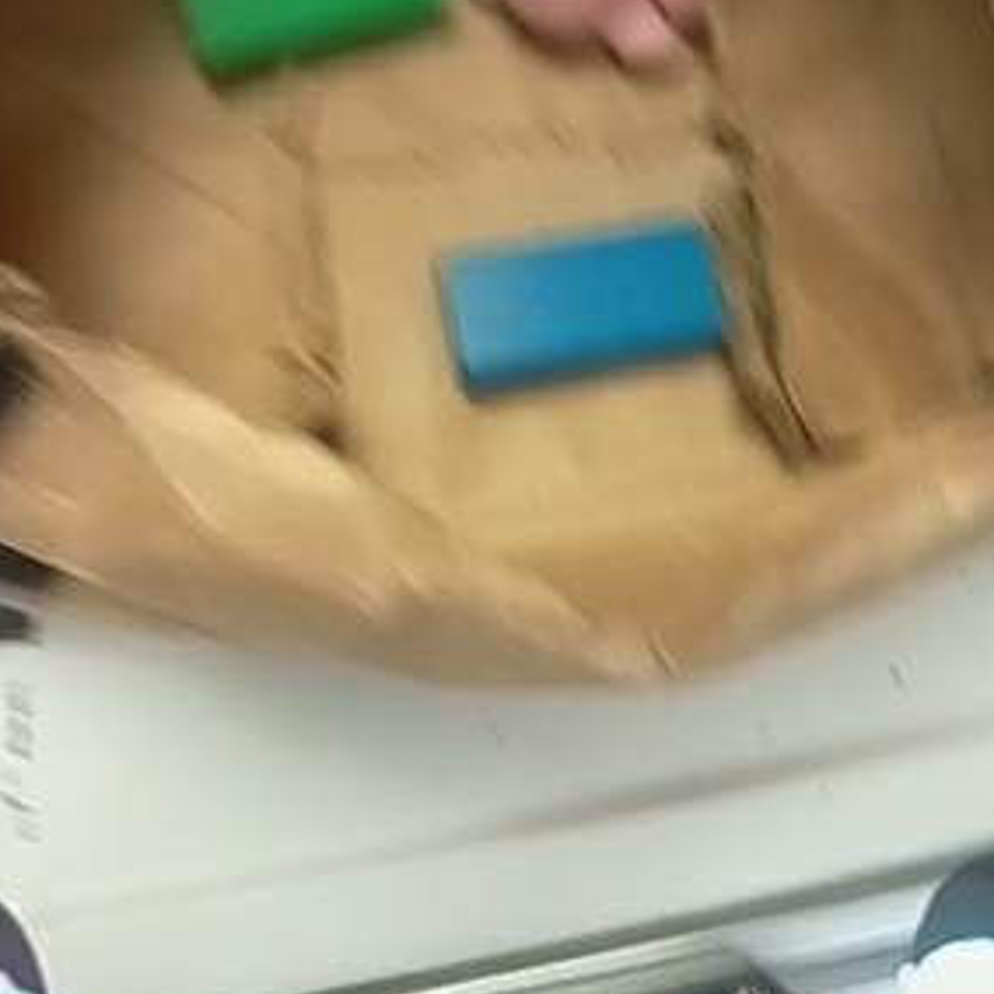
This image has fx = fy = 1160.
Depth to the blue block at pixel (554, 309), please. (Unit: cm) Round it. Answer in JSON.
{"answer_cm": 26}
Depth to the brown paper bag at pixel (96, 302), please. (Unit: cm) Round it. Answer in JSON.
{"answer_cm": 27}
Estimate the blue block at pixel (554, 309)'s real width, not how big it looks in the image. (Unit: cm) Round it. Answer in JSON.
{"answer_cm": 3}
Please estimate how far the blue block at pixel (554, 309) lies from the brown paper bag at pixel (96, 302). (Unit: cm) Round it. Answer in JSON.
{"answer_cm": 11}
